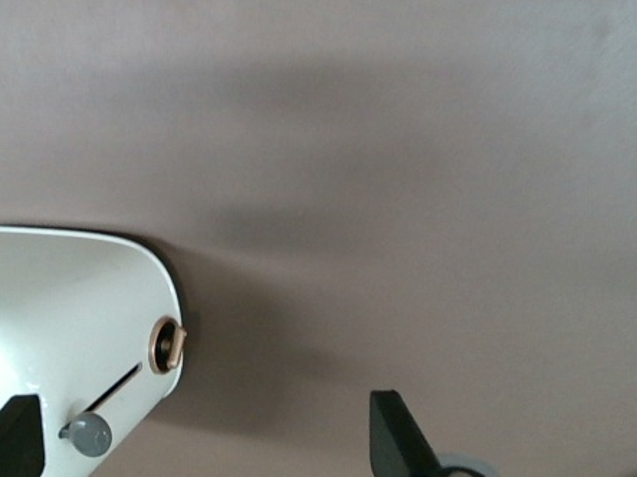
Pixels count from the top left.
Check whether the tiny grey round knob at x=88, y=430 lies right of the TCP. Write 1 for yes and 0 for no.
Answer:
0
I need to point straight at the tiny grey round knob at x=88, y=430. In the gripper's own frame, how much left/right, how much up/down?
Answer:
left by 7.4cm, down by 8.6cm
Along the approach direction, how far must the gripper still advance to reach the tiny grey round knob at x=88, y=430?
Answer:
approximately 12.5cm
